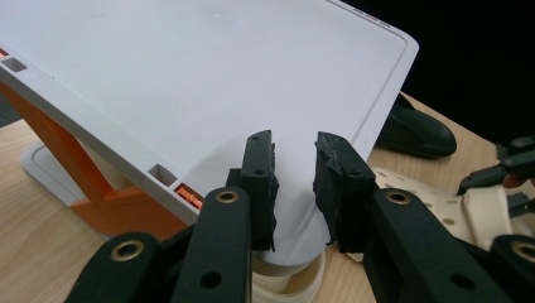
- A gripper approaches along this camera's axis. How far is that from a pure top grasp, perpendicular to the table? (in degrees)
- 41 degrees
